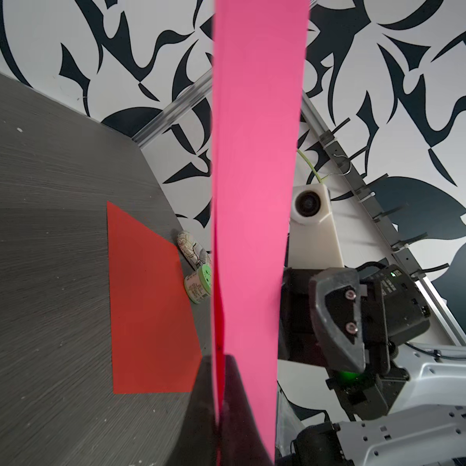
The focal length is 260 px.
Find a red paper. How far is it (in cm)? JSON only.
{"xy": [155, 338], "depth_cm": 40.5}
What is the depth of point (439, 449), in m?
0.328
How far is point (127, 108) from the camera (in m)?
0.703
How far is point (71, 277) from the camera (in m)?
0.327
